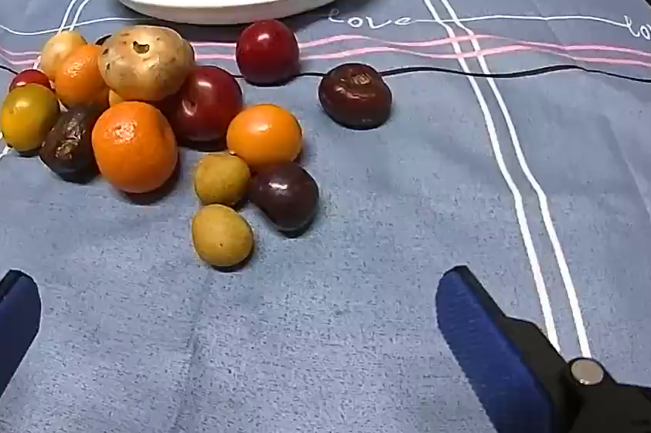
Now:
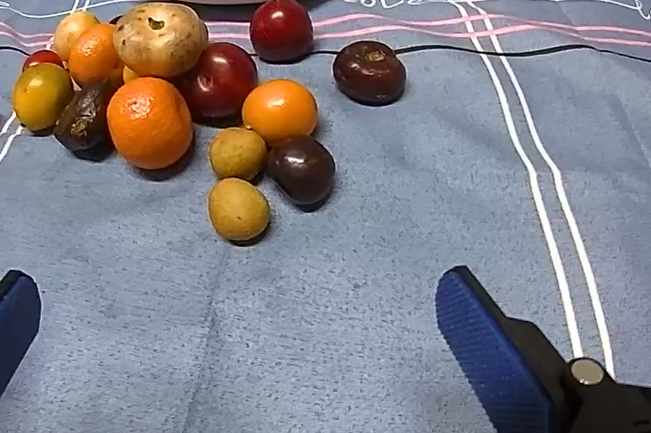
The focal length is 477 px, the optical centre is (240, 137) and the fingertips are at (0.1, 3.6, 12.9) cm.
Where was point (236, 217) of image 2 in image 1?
[218, 244]
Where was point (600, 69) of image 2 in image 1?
[588, 89]
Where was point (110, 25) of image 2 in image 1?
[96, 47]
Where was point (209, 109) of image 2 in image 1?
[194, 133]
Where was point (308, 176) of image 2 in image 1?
[291, 202]
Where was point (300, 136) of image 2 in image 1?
[284, 162]
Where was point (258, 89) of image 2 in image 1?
[242, 114]
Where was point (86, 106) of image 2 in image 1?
[71, 129]
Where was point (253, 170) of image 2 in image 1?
[236, 196]
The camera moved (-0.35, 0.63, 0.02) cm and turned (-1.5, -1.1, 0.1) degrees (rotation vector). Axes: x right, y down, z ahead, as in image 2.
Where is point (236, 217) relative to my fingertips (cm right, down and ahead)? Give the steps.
Same point in image 1: (218, 244)
Lens distortion: too large to triangulate
Depth ≈ 19.7 cm
Right of the camera = (x − centre x) × depth ÷ focal length = (236 − 240) × 19.7 ÷ 477 = -0.2 cm
Down from the camera = (y − centre y) × depth ÷ focal length = (217 − 137) × 19.7 ÷ 477 = 3.3 cm
From the fingertips = (right, down, depth) − fingertips = (-0.2, 3.3, 19.7) − (0.1, 3.6, 12.9) = (-0.3, -0.3, 6.8) cm
Would closing now pinch that exact spot? no
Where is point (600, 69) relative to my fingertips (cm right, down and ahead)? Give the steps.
Same point in image 1: (588, 89)
Lens distortion: too large to triangulate
Depth ≈ 23.2 cm
Right of the camera ≈ 22.4 cm
Down from the camera ≈ -4.2 cm
From the fingertips = (right, down, depth) − fingertips = (22.4, -4.2, 23.2) − (0.1, 3.6, 12.9) = (22.3, -7.8, 10.3) cm
Would closing now pinch that exact spot? no
